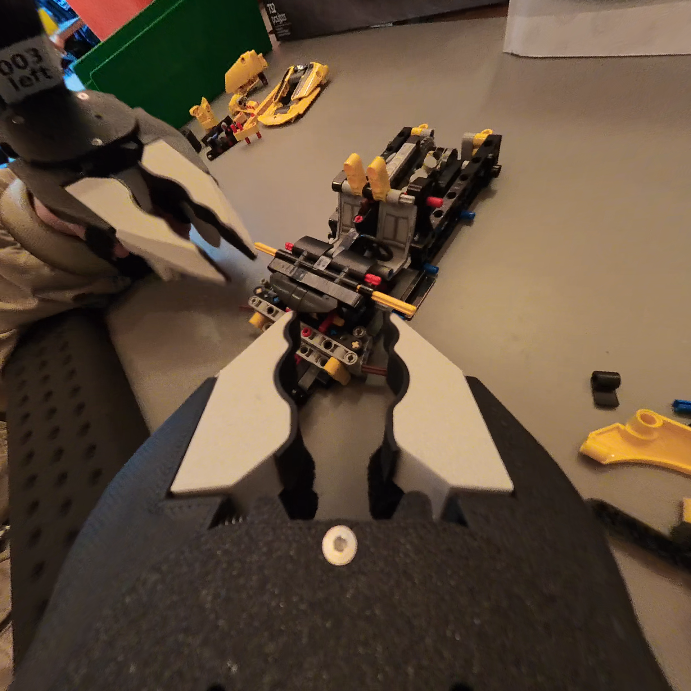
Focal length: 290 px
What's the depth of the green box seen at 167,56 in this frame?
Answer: About 41.6 centimeters.
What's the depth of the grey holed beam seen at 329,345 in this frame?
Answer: About 15.9 centimeters.
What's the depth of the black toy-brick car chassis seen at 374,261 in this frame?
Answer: About 15.3 centimeters.
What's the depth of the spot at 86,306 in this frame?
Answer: About 29.5 centimeters.
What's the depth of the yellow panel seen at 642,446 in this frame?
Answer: About 11.3 centimeters.
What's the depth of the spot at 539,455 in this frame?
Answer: About 6.8 centimeters.
